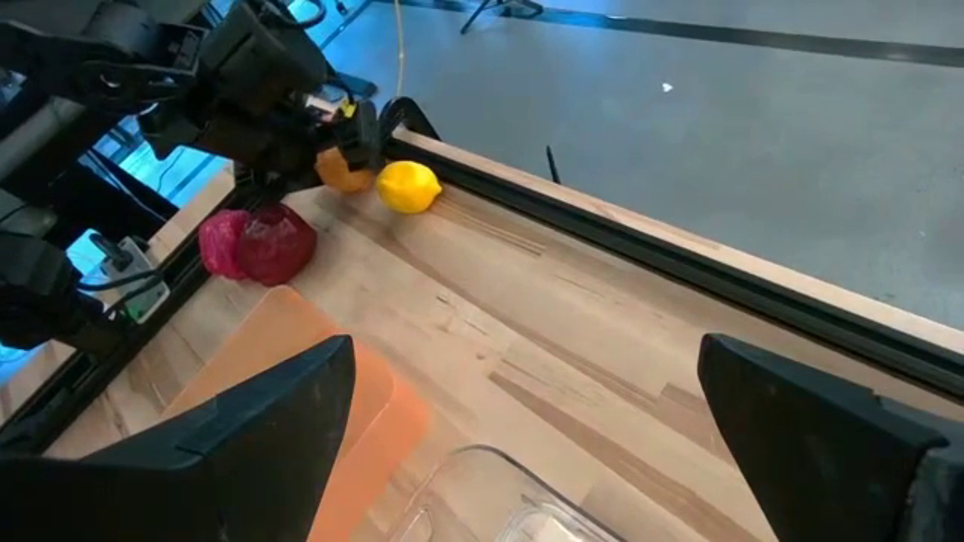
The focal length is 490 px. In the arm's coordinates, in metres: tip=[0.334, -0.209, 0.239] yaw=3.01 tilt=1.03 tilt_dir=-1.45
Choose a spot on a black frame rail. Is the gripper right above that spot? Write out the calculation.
Black frame rail: pixel (648, 240)
Where the gripper would land: (664, 525)
Gap right in the image: about 0.028 m (measured parallel to the ground, though from here the point appears left of the landing spot)
Gap up in the image: about 0.198 m
Image right, in the arm's axes = (cos(yaw), sin(yaw)) = (cos(3.01), sin(3.01)) = (-0.991, 0.131)
Image up, in the arm's axes = (-sin(yaw), cos(yaw)) = (-0.131, -0.991)
Move = gap right * image right + gap up * image up = 0.028 * (-0.991, 0.131) + 0.198 * (-0.131, -0.991) = (-0.054, -0.193) m
New position = tip + move = (0.334, -0.209) + (-0.054, -0.193) = (0.280, -0.402) m
Distance to move = sqrt((-0.054)^2 + (-0.193)^2) = 0.200 m
Lined up (within 0.02 m)? 0.200 >= 0.02, so no
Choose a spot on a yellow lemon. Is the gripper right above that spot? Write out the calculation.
Yellow lemon: pixel (407, 187)
Where the gripper would land: (664, 525)
Gap right in the image: about -0.184 m
Gap up in the image: about 0.310 m
Image right, in the arm's axes = (cos(yaw), sin(yaw)) = (cos(3.01), sin(3.01)) = (-0.991, 0.131)
Image up, in the arm's axes = (-sin(yaw), cos(yaw)) = (-0.131, -0.991)
Move = gap right * image right + gap up * image up = -0.184 * (-0.991, 0.131) + 0.310 * (-0.131, -0.991) = (0.142, -0.331) m
New position = tip + move = (0.334, -0.209) + (0.142, -0.331) = (0.476, -0.540) m
Distance to move = sqrt(0.142^2 + (-0.331)^2) = 0.360 m
Lined up (within 0.02 m)? 0.360 >= 0.02, so no
